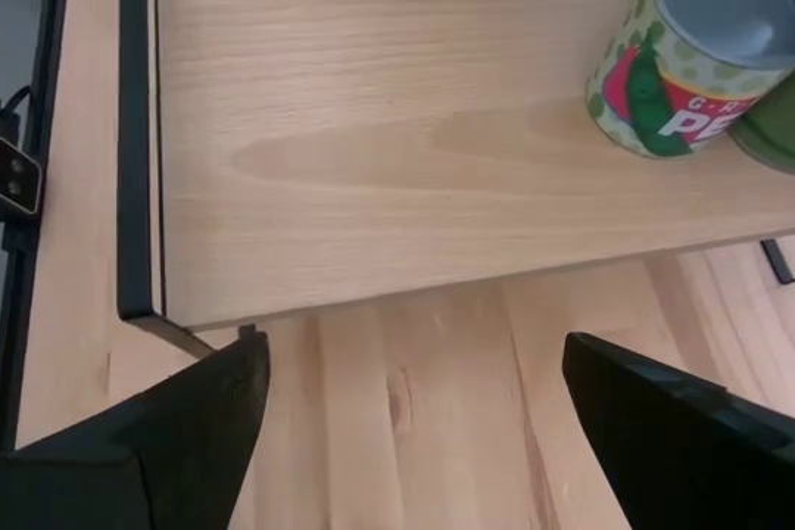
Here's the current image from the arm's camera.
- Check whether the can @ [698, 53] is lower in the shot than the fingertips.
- No.
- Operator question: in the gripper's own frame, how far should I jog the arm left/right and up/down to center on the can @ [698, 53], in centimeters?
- Right: 10.1 cm, up: 6.8 cm.
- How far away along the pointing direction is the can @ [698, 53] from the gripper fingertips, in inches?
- 3.4 in.
